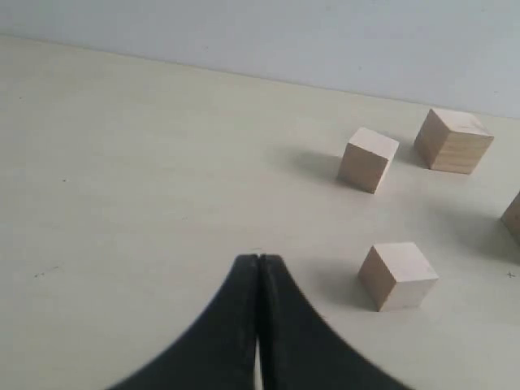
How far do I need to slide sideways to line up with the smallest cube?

It's 4.2 in to the right.

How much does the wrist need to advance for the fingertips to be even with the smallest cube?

Estimated 6.4 in.

